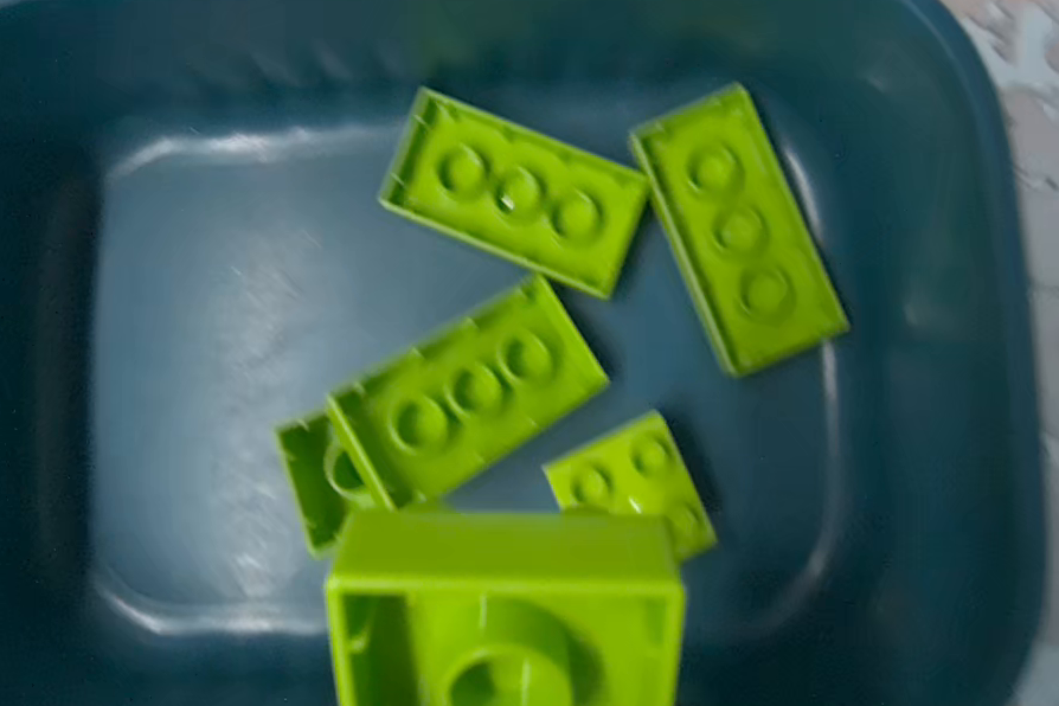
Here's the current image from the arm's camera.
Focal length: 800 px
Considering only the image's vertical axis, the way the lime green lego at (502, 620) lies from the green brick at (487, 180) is down.
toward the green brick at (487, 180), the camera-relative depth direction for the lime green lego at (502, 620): farther
